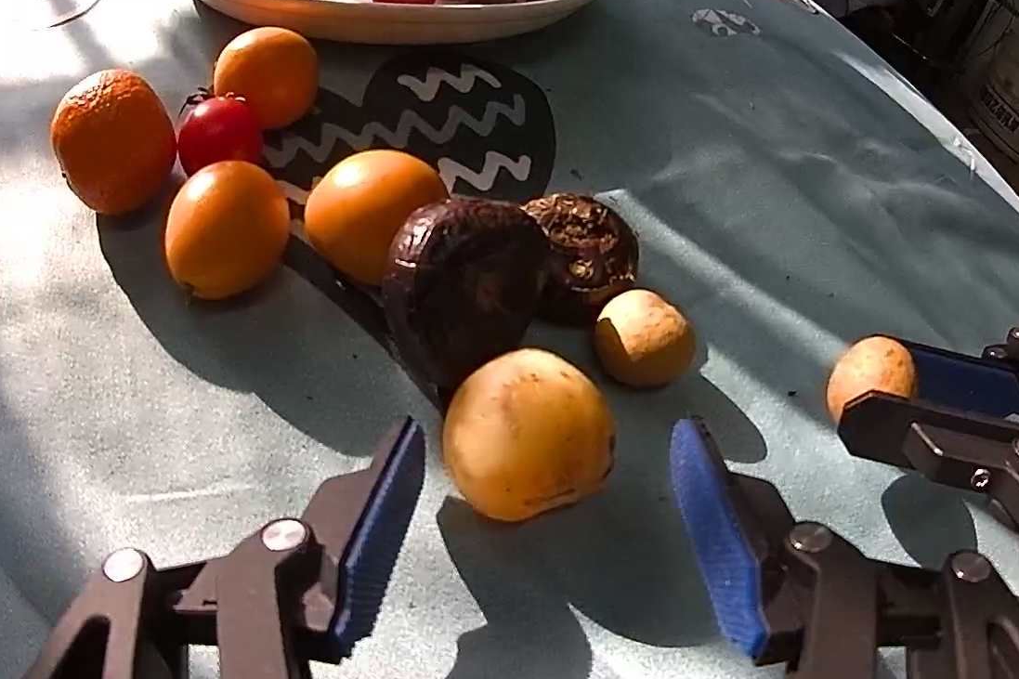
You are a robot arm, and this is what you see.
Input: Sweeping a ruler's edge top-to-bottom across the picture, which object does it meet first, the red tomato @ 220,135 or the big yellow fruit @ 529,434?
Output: the red tomato
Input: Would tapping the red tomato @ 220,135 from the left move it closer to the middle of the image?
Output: yes
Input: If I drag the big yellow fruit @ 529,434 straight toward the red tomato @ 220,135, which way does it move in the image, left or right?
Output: left
